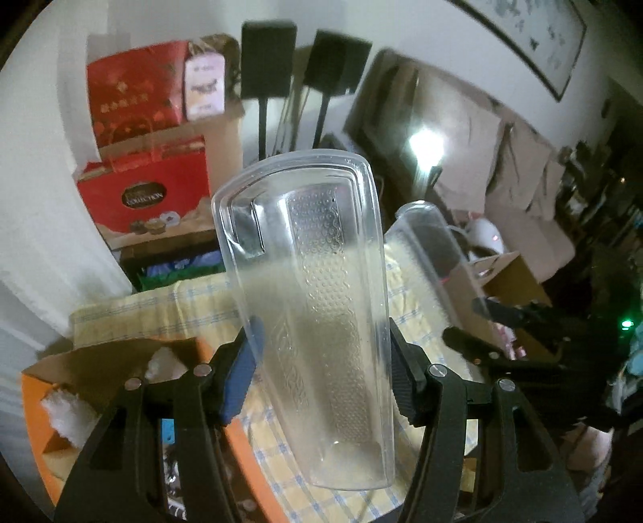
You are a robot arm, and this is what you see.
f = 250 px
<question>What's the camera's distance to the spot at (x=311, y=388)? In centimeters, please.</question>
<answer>roughly 12.2 cm</answer>
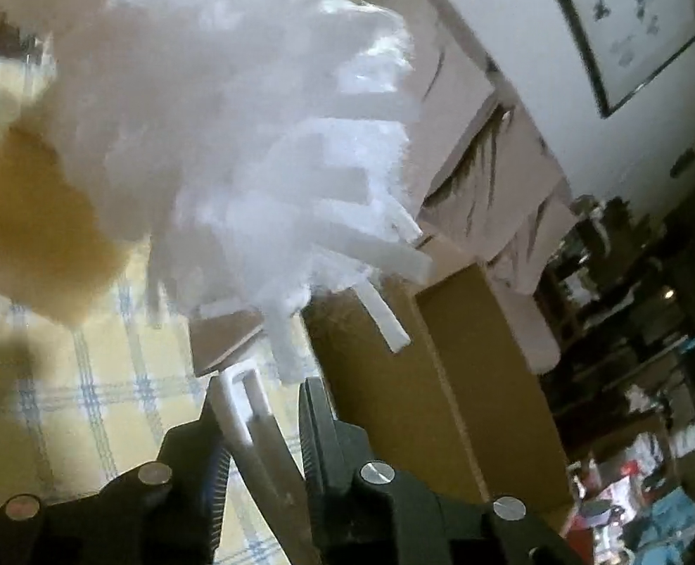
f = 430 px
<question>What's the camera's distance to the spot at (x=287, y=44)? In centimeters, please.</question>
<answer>roughly 6.3 cm</answer>
